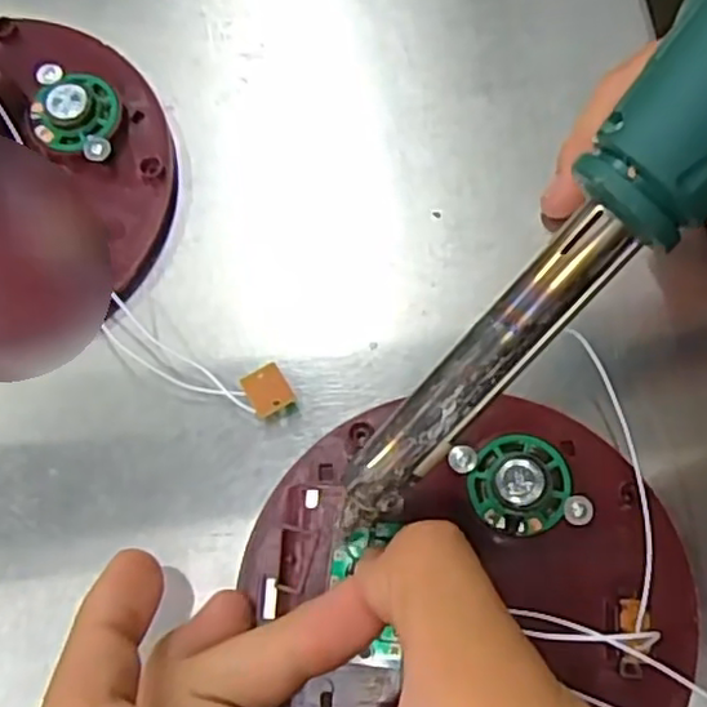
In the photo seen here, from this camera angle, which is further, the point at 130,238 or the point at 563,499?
the point at 130,238

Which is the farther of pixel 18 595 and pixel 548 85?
pixel 548 85

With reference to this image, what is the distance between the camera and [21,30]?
11.30 inches

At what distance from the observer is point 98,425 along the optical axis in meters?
0.249

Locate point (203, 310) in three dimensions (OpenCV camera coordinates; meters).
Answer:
(-0.049, -0.014, 0.268)

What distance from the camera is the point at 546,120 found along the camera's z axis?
0.866 feet

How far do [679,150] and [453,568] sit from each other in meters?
0.095

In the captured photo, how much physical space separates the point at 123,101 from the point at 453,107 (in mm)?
110

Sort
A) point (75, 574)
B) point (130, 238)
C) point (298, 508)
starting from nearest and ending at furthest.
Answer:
point (298, 508)
point (75, 574)
point (130, 238)

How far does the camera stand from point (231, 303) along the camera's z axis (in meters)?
0.270

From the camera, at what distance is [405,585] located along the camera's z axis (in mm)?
164

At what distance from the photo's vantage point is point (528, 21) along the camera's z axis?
279 millimetres

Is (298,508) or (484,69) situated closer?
(298,508)

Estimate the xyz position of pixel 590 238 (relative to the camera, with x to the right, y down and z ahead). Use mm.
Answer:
(49, -23, 162)

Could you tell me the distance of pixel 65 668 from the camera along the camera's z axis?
6.71 inches

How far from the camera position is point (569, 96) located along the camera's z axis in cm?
26.5

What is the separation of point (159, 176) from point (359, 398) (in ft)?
0.315

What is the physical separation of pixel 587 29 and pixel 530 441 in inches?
5.84

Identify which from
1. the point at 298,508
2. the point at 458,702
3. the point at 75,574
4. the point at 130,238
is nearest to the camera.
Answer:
the point at 458,702

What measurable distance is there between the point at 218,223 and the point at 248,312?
0.101 feet

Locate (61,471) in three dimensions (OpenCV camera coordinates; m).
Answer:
(-0.087, 0.036, 0.243)

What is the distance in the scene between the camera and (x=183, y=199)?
268mm
